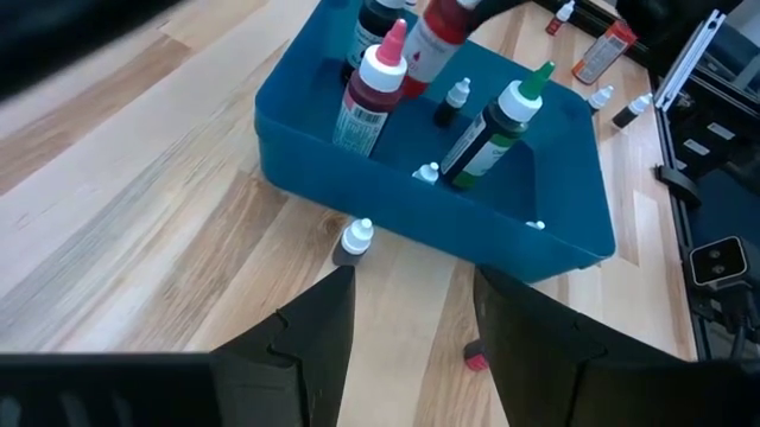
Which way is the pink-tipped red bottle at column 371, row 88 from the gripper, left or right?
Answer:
left
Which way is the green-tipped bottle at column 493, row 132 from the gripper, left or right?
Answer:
right
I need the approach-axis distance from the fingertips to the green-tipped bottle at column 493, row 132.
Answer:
7.3 inches
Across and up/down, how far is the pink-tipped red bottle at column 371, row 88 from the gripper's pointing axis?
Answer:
left 0.7 inches, then up 1.9 inches
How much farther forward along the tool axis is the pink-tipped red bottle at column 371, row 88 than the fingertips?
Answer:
5.9 inches
